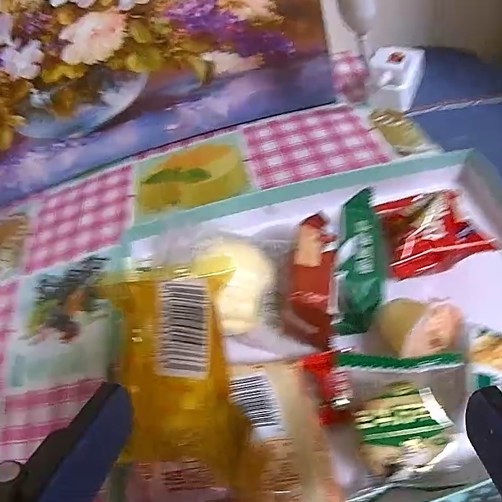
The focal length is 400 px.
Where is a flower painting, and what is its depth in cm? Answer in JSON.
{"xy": [123, 0], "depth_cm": 31.8}
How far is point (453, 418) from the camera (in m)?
0.187
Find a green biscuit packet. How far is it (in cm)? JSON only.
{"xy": [359, 275], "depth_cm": 22.4}
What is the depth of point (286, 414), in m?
0.181
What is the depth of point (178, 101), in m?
0.394
